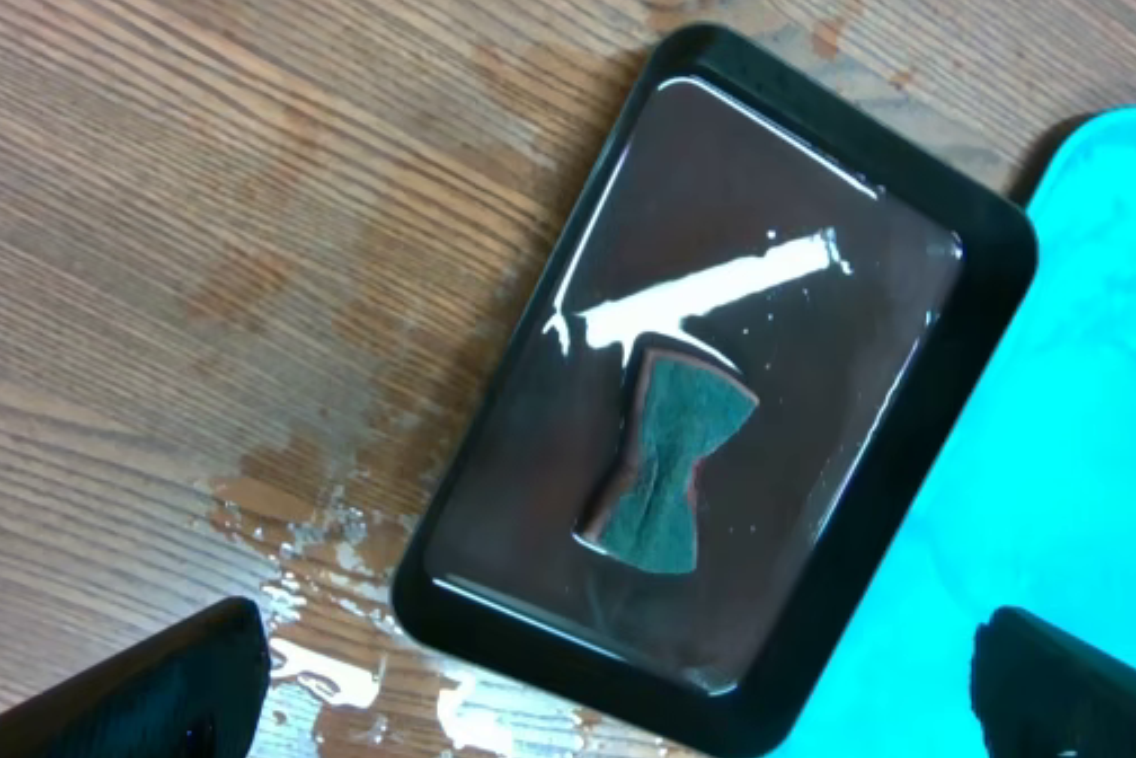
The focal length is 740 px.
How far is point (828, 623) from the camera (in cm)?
33.2
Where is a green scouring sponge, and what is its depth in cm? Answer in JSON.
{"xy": [693, 409], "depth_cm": 30.8}
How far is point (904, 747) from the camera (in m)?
0.379
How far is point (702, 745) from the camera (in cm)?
32.3
